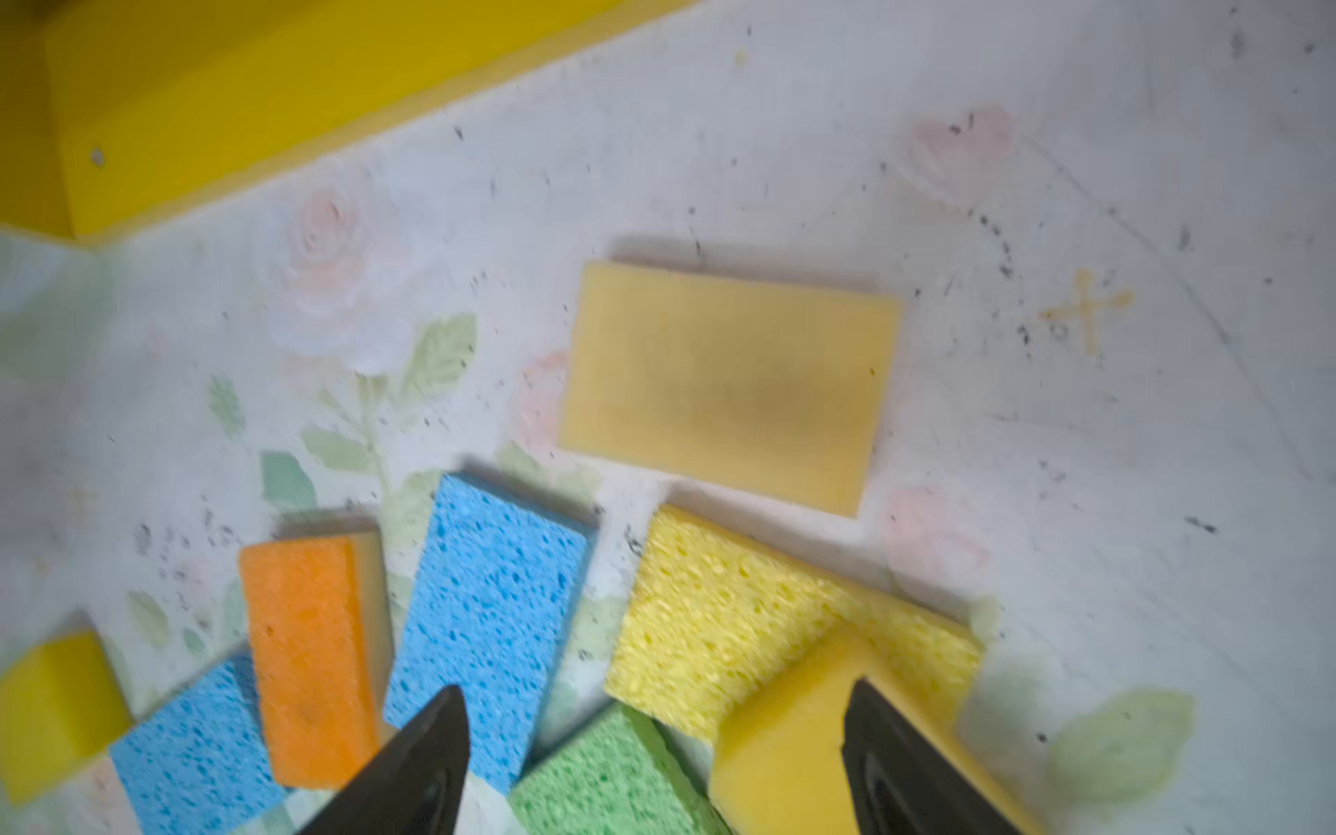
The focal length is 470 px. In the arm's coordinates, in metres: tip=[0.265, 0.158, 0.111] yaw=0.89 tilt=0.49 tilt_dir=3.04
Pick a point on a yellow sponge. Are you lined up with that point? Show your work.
Yellow sponge: at (730, 613)
Where the gripper would land: (713, 568)
Offset right in the picture ≈ 0.006 m
Offset up in the picture ≈ -0.016 m
Picture right, in the arm's axes = (cos(yaw), sin(yaw)) = (cos(0.89), sin(0.89)) = (0.629, 0.777)
Picture up, in the arm's axes = (-sin(yaw), cos(yaw)) = (-0.777, 0.629)
Move = offset right * picture right + offset up * picture up = 0.006 * (0.629, 0.777) + (-0.016) * (-0.777, 0.629) = (0.016, -0.005) m
Goal = tip + move = (0.265, 0.158) + (0.016, -0.005) = (0.281, 0.153) m
Distance to move = sqrt(0.016^2 + (-0.005)^2) = 0.017 m
Lined up (within 0.02 m)? 0.017 < 0.02, so yes
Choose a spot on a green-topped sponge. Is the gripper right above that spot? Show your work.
Green-topped sponge: at (609, 784)
Where the gripper would land: (713, 568)
Offset right in the picture ≈ -0.042 m
Offset up in the picture ≈ -0.085 m
Picture right, in the arm's axes = (cos(yaw), sin(yaw)) = (cos(0.89), sin(0.89)) = (0.629, 0.777)
Picture up, in the arm's axes = (-sin(yaw), cos(yaw)) = (-0.777, 0.629)
Move = offset right * picture right + offset up * picture up = -0.042 * (0.629, 0.777) + (-0.085) * (-0.777, 0.629) = (0.040, -0.086) m
Goal = tip + move = (0.265, 0.158) + (0.040, -0.086) = (0.305, 0.072) m
Distance to move = sqrt(0.040^2 + (-0.086)^2) = 0.095 m
Lined up (within 0.02 m)? 0.095 >= 0.02, so no
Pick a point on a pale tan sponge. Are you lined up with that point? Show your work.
Pale tan sponge: at (730, 378)
Where the gripper would land: (713, 568)
Offset right in the picture ≈ 0.006 m
Offset up in the picture ≈ 0.067 m
Picture right, in the arm's axes = (cos(yaw), sin(yaw)) = (cos(0.89), sin(0.89)) = (0.629, 0.777)
Picture up, in the arm's axes = (-sin(yaw), cos(yaw)) = (-0.777, 0.629)
Move = offset right * picture right + offset up * picture up = 0.006 * (0.629, 0.777) + 0.067 * (-0.777, 0.629) = (-0.048, 0.047) m
Goal = tip + move = (0.265, 0.158) + (-0.048, 0.047) = (0.217, 0.205) m
Distance to move = sqrt((-0.048)^2 + 0.047^2) = 0.067 m
Lined up (within 0.02 m)? 0.067 >= 0.02, so no
